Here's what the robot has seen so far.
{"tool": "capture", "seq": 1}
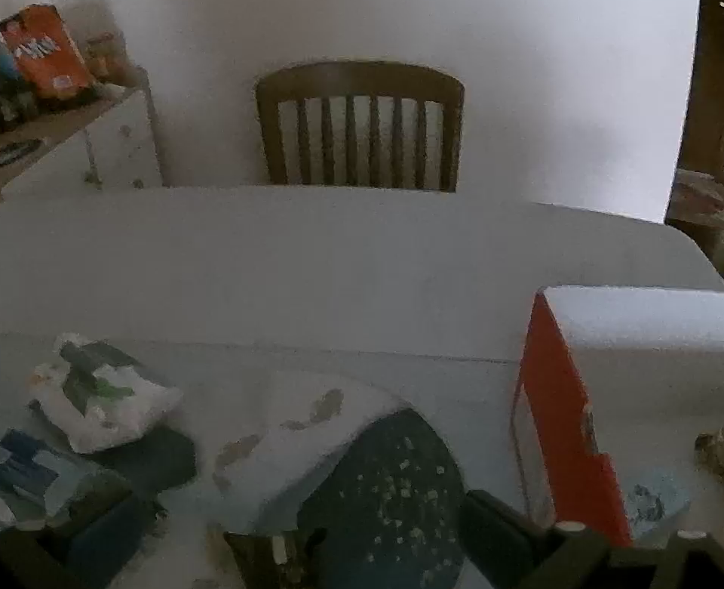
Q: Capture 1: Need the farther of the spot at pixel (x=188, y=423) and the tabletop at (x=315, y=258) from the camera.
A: The tabletop at (x=315, y=258)
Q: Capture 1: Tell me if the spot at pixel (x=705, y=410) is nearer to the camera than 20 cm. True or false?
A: False
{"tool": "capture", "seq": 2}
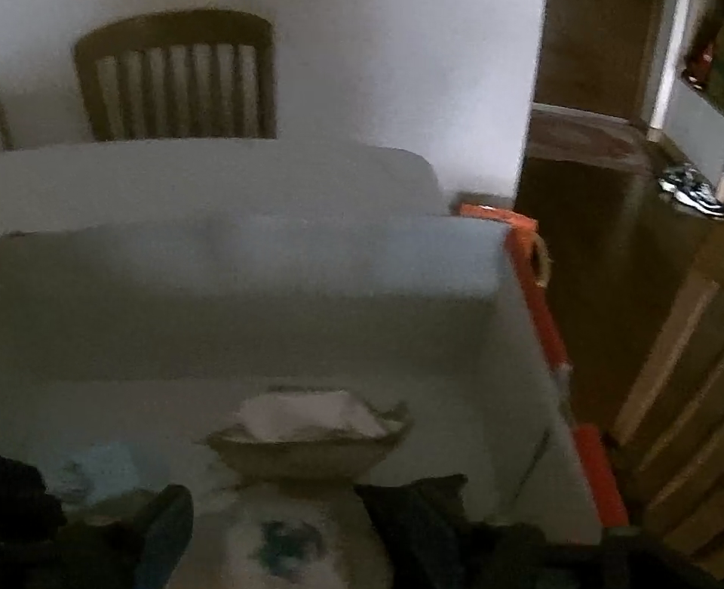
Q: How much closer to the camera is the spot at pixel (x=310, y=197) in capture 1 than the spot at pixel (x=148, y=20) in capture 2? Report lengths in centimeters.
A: 36.9 cm
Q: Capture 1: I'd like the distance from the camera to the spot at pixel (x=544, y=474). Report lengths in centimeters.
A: 29.0 cm
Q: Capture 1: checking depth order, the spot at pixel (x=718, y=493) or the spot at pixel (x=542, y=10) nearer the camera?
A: The spot at pixel (x=718, y=493)
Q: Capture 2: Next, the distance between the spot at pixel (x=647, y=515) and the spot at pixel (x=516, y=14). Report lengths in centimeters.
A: 97.8 cm
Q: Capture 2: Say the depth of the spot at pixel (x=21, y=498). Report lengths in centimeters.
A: 13.6 cm
